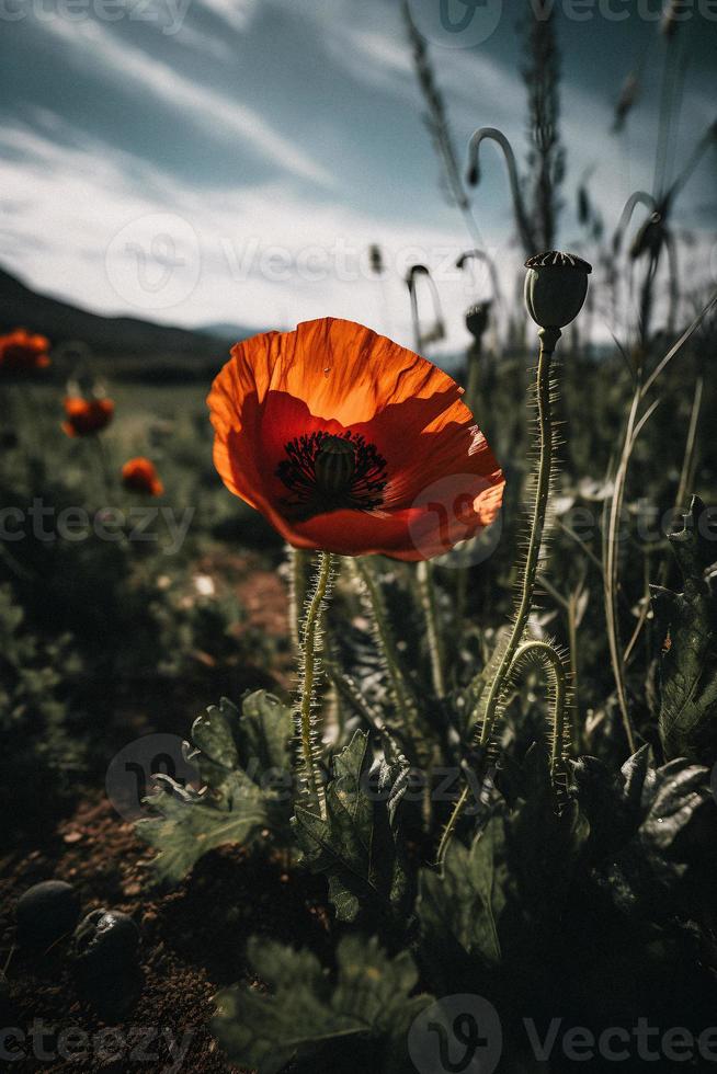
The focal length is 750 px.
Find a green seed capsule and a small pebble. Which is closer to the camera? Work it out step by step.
Green seed capsule: pixel (555, 287), depth ≈ 15.1 cm
Small pebble: pixel (106, 941), depth ≈ 20.3 cm
Comparison: 15.1 < 20.3
Closer: green seed capsule
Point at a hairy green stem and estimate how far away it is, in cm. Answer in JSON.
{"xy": [530, 564], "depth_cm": 16.2}
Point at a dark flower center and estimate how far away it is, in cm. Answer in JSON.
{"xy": [332, 473], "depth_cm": 18.5}
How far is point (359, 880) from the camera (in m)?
0.184
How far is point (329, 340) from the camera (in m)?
0.188
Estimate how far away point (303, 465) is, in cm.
20.2
